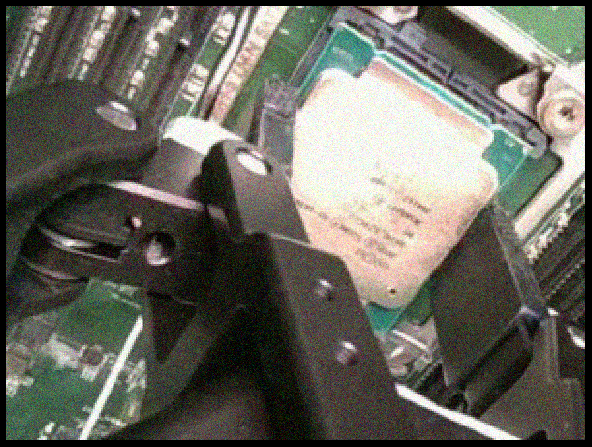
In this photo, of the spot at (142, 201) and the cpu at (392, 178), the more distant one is the cpu at (392, 178).
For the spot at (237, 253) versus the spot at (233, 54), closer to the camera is the spot at (237, 253).
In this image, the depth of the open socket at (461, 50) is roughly 0.145 m.
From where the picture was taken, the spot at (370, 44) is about 0.143 m away.
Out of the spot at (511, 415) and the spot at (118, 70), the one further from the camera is the spot at (118, 70).
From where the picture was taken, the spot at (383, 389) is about 0.080 m away.
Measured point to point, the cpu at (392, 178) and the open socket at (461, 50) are 0.028 m apart.
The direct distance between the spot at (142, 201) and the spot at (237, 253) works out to 0.018 m.
